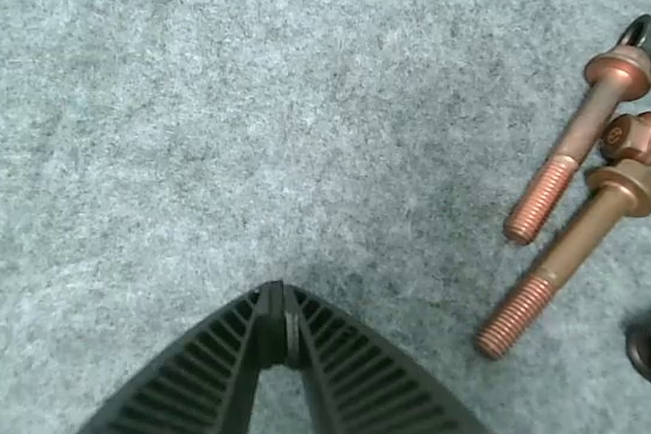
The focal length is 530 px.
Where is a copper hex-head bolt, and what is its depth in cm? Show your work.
Pixel: (626, 186)
Edges: (483, 325), (647, 167)
Size in pixels = √((647 - 483)² + (325 - 167)²) = 228 px
Actual size ≈ 7.0 cm
Distance from the camera = focal length · actual size / size in pixels = 530 · 7.0 / 228 = 16.3 cm
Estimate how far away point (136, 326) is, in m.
0.148
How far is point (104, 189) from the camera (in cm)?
15.8
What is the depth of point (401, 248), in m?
0.163
